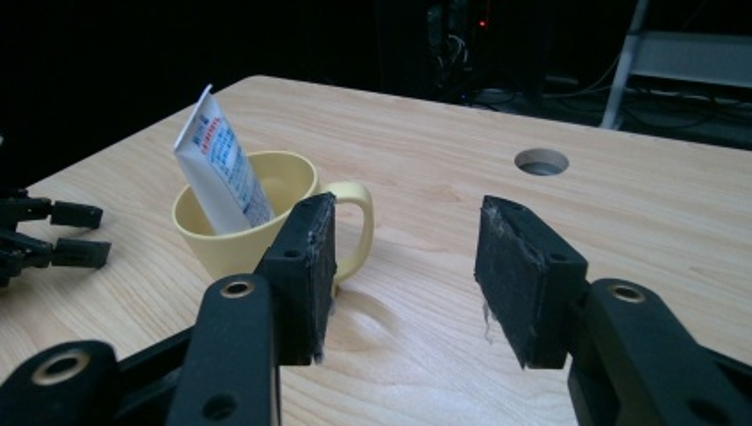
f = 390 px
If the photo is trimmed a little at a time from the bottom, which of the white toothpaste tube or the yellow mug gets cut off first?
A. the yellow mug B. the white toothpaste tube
A
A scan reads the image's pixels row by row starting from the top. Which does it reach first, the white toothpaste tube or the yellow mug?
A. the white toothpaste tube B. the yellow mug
A
